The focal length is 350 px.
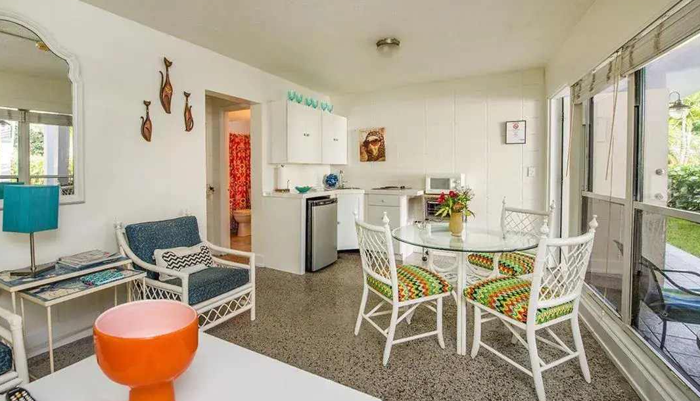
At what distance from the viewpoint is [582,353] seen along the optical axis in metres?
2.00

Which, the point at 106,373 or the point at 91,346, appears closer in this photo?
the point at 106,373

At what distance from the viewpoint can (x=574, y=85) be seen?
3.30m

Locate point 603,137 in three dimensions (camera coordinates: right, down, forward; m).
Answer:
(2.08, -0.52, 2.98)

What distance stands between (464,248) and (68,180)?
2745mm

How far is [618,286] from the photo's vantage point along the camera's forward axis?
2.52 m

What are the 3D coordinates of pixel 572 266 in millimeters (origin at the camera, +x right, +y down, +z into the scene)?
(1225, 364, 1980)

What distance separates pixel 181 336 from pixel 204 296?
181cm

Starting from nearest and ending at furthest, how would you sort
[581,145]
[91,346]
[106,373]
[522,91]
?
1. [106,373]
2. [91,346]
3. [581,145]
4. [522,91]

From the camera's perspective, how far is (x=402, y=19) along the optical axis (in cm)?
290

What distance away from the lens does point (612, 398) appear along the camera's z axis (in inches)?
73.8

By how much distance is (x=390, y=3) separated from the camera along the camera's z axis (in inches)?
103

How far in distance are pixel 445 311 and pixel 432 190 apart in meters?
2.07

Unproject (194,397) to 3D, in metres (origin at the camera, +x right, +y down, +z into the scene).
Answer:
(-0.41, 0.52, 0.92)

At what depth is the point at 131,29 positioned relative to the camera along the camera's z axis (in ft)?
9.30

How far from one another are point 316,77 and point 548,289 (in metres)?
3.70

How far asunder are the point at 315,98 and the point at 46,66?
11.2 ft

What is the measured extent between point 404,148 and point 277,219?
7.28 feet

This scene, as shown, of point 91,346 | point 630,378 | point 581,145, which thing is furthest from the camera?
point 581,145

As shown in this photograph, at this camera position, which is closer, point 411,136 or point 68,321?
point 68,321

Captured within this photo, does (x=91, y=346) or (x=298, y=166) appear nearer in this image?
(x=91, y=346)

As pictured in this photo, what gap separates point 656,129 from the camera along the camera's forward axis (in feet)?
6.80

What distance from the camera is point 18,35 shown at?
222 centimetres
